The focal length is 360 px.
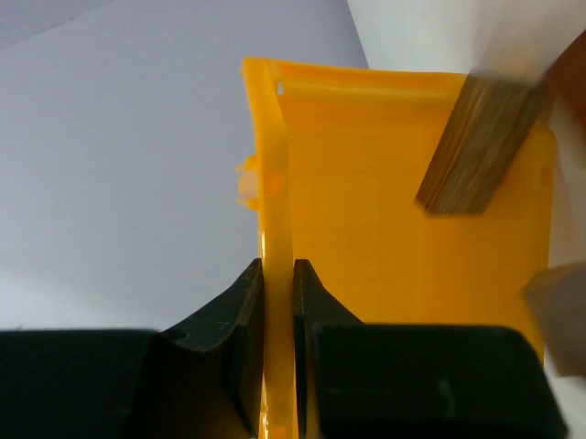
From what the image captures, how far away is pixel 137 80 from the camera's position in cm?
52.5

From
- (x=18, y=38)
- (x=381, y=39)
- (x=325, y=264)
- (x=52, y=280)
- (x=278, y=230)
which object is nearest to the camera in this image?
(x=278, y=230)

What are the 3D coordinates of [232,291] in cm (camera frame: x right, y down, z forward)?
(-1.9, 2.0, 10.3)

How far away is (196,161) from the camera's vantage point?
54.0 centimetres

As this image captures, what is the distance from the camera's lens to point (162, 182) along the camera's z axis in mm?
546

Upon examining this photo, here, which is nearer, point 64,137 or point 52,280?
point 64,137

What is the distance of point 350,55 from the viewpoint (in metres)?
0.507

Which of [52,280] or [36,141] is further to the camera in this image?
[52,280]

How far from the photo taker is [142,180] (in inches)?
21.51

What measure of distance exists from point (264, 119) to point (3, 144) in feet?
1.993

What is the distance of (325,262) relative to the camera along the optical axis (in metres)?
0.212

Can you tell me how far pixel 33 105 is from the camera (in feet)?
1.733

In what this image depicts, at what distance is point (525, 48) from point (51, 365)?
175 mm

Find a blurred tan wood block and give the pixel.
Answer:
(481, 146)

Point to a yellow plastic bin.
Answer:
(385, 210)

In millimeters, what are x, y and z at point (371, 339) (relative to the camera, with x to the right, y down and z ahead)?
(8, 12, 37)

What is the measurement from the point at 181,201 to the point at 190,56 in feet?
0.706

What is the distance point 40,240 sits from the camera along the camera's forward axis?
56.5 cm

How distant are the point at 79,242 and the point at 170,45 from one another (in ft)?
1.110
